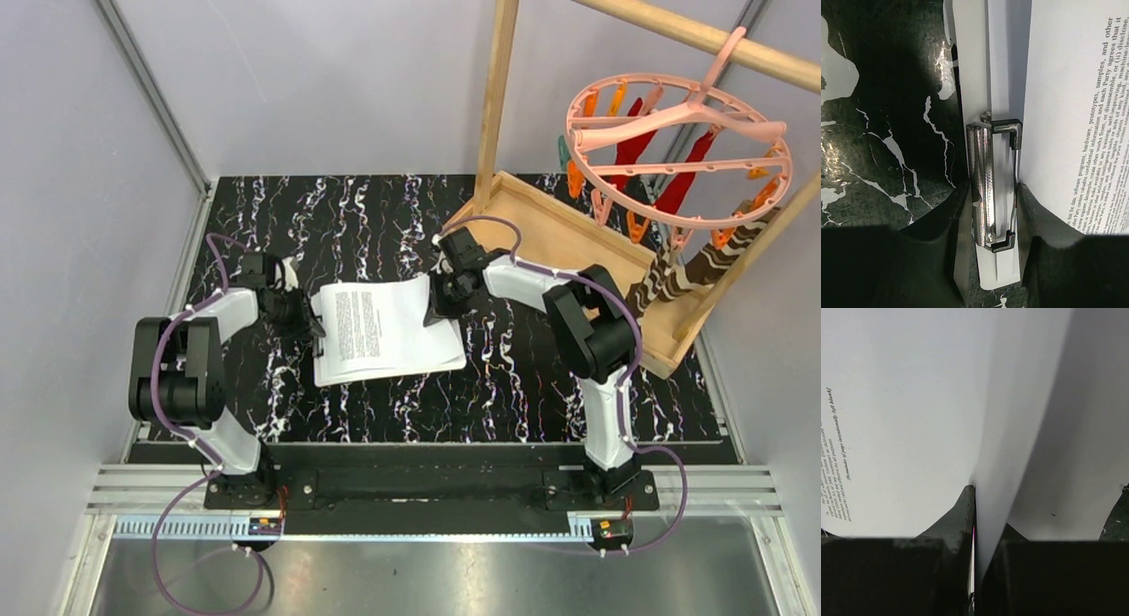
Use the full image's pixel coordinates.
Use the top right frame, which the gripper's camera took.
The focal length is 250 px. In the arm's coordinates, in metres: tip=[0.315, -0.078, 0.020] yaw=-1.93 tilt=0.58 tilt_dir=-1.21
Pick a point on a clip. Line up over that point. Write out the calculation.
Clip: at (982, 186)
Going straight down, the gripper lands at: (996, 188)
Gap right in the picture ≈ -0.008 m
Gap up in the picture ≈ 0.005 m
Picture right, in the arm's axes = (cos(yaw), sin(yaw)) = (cos(-1.93), sin(-1.93)) = (-0.352, -0.936)
Picture up, in the arm's axes = (-sin(yaw), cos(yaw)) = (0.936, -0.352)
Move = gap right · picture right + gap up · picture up = -0.008 · (-0.352, -0.936) + 0.005 · (0.936, -0.352) = (0.007, 0.006) m
Goal = tip + move = (0.315, -0.078) + (0.007, 0.006) = (0.322, -0.072) m
Distance to move = √(0.007² + 0.006²) = 0.009 m
Lined up before moving (within 0.02 m)? 0.009 < 0.02, so yes
